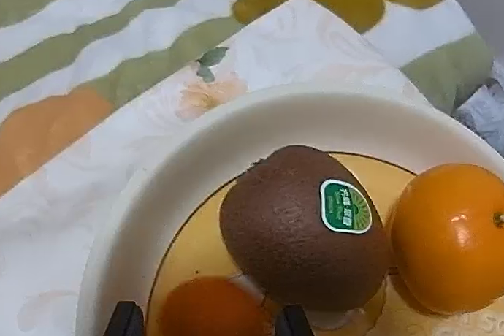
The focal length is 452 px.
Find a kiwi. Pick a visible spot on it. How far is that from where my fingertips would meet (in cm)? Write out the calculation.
Where the fingertips would meet: pixel (210, 318), depth ~ 13.1 cm
Kiwi: pixel (299, 239), depth ~ 14.0 cm
Forward = object depth - fingertip depth = 14.0 - 13.1 = 0.9 cm
Right of the fingertips ~ 2.8 cm
Down from the fingertips ~ -2.3 cm
Total distance = sqrt(forward**2 + right**2 + down**2) = sqrt(0.9**2 + 2.8**2 + (-2.3)**2) = 3.7 cm
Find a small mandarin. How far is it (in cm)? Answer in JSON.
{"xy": [209, 334], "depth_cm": 13.8}
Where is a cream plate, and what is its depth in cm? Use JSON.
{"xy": [140, 207], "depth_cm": 15.5}
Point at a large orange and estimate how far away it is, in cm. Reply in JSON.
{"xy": [459, 235], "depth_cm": 13.7}
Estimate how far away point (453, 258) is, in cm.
13.8
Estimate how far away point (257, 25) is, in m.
0.234
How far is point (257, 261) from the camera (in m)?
0.148
